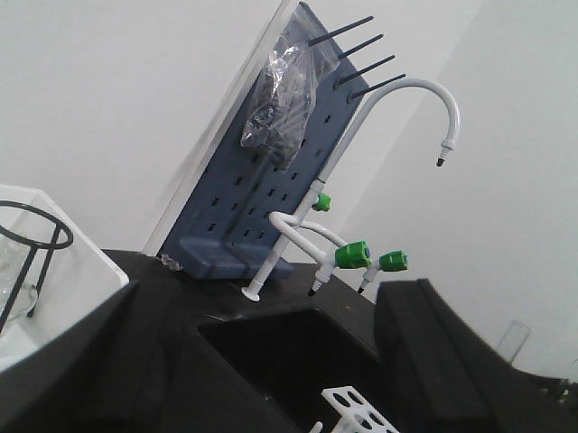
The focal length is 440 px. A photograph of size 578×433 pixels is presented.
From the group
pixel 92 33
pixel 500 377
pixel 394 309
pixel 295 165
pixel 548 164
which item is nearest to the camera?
pixel 500 377

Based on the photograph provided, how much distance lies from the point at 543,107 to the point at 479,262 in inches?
18.52

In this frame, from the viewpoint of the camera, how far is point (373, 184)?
4.802 ft

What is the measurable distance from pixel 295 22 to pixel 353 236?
0.86 m

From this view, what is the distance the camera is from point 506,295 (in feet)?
4.10

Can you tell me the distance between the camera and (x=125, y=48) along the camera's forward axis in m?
0.59

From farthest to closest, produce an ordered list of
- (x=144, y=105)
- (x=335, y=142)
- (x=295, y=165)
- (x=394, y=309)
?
1. (x=335, y=142)
2. (x=295, y=165)
3. (x=144, y=105)
4. (x=394, y=309)

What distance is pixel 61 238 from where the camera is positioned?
48.8cm

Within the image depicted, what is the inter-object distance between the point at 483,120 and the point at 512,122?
76mm

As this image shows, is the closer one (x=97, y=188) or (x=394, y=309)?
(x=394, y=309)

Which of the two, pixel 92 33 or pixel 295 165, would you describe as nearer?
pixel 92 33

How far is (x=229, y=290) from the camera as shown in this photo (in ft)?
2.89

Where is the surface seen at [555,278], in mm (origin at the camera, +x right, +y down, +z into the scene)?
(744, 214, 1203)

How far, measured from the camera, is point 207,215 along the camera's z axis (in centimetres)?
86.7

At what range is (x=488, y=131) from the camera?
1.32 m

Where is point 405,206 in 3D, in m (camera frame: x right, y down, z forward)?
(0.401, 0.025, 1.411)

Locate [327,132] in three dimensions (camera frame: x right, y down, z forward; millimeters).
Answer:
(116, -158, 1057)

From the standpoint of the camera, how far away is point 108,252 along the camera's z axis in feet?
2.46

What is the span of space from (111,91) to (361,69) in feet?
1.96

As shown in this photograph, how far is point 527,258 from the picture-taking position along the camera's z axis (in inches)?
48.71

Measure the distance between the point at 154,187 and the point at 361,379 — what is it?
0.63 m

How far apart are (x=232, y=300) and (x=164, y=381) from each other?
29.99 inches

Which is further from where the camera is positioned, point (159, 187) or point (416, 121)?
point (416, 121)
